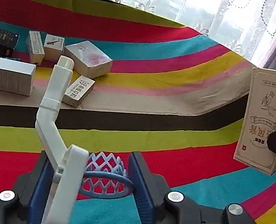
**Question:** Is the gap between the camera and pixel (179, 213) smaller than 1.2 inches?
**Answer:** No

**Question:** Calculate the distance from pixel (113, 26) to pixel (239, 181).
**Answer:** Approx. 18.1 inches

**Question:** How far away does pixel (189, 48) sit from the point where this was shot?
**Answer:** Approx. 21.7 inches

**Question:** I need the actual distance from pixel (189, 48) to pixel (218, 88), not the on-screen one.
**Answer:** Approx. 5.7 inches

**Question:** Which is farther from the spot the photo was taken from, pixel (113, 26) or pixel (239, 181)?
**Answer:** Pixel (113, 26)

**Question:** How far apart are pixel (234, 126) and pixel (254, 26) in real space, point to point?
**Answer:** Approx. 21.6 inches

**Question:** If I'm looking through this camera, how far away is pixel (234, 126)?
**Answer:** Approx. 17.6 inches

